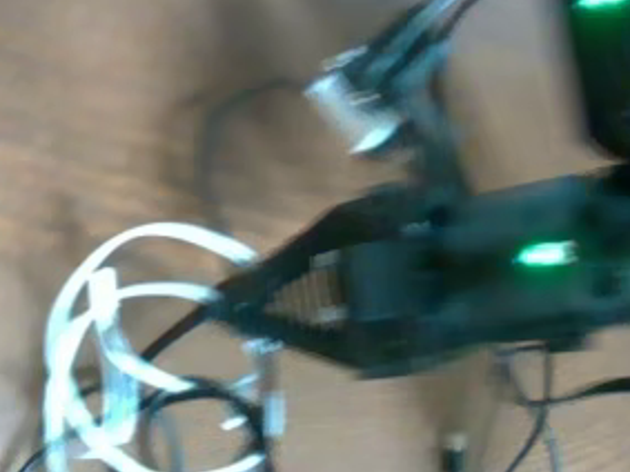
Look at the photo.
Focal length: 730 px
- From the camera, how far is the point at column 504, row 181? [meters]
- Approximately 0.601 m
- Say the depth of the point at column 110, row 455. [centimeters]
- Approximately 36.1 cm
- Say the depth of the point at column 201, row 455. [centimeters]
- Approximately 39.8 cm
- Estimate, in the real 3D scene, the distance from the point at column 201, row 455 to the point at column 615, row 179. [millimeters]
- Approximately 258 mm
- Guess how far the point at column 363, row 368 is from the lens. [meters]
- Approximately 0.253 m
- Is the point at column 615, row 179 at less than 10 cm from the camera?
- No
